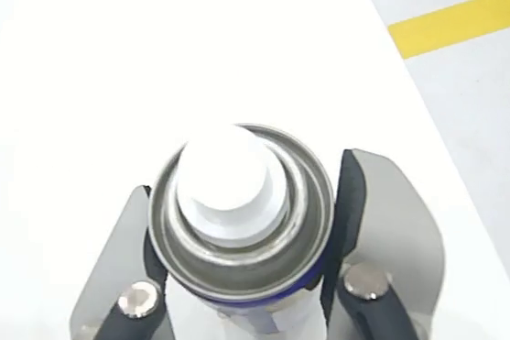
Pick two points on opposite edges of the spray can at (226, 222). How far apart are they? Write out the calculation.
Real span ~ 4.1 cm
Opposite edges: (149, 207), (326, 242)
Apparent span = sqrt((326 - 149)**2 + (242 - 207)**2) = 180 px
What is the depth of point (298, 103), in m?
0.224
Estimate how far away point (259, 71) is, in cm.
23.4
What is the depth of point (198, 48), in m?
0.245
